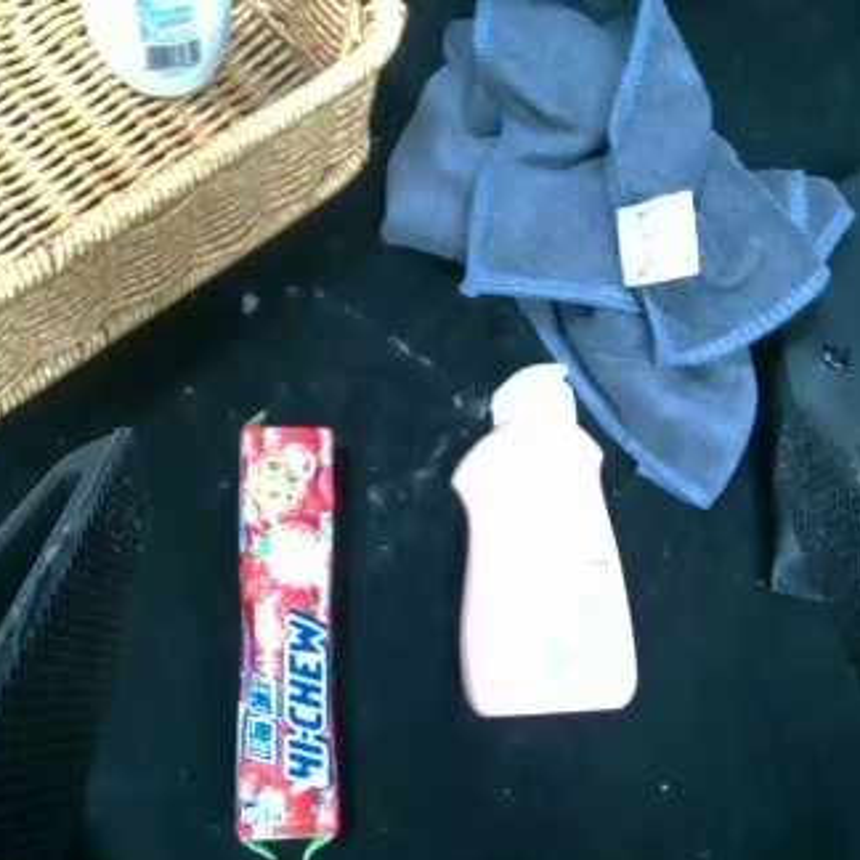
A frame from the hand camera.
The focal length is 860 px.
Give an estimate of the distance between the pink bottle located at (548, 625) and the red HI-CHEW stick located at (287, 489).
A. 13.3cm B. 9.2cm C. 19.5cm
B

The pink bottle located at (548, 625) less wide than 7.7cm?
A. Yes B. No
A

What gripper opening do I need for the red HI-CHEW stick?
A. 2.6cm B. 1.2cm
A

